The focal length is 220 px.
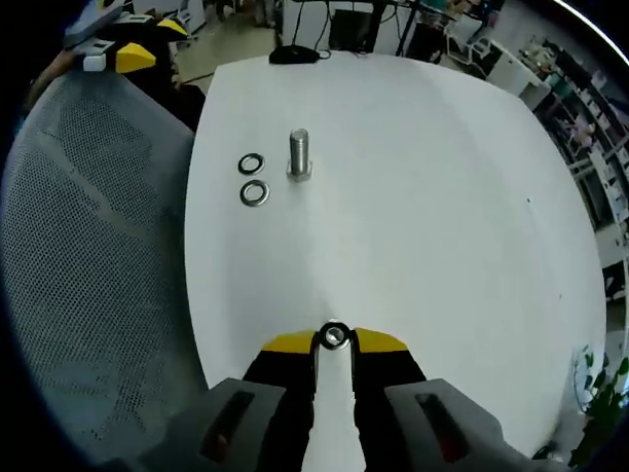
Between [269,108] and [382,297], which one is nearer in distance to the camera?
[382,297]

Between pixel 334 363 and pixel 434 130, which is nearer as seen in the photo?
pixel 334 363

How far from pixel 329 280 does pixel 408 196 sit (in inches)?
5.89

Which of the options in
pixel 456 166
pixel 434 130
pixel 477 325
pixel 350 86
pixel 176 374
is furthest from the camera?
pixel 350 86

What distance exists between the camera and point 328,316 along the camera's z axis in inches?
8.34

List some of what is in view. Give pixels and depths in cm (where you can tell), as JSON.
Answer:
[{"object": "small upright bolt", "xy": [335, 335]}, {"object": "grey mesh chair", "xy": [95, 256]}, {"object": "white table", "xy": [423, 173], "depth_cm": 27.8}, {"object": "threaded stud", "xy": [297, 154], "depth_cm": 22.3}]

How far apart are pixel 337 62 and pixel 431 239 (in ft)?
1.45

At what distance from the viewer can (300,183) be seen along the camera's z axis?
0.26 metres

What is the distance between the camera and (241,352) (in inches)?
7.67

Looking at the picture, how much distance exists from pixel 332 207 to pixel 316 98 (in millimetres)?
219

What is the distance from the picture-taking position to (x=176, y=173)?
264 millimetres

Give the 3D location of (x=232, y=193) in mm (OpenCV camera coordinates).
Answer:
(-102, -52, 255)

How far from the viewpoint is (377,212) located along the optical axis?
0.25 meters

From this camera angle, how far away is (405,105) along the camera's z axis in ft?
1.10

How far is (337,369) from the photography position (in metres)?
0.19

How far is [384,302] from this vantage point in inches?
8.57

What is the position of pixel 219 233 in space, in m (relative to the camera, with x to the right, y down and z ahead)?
(-0.111, -0.002, 0.237)

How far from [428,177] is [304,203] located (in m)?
0.18
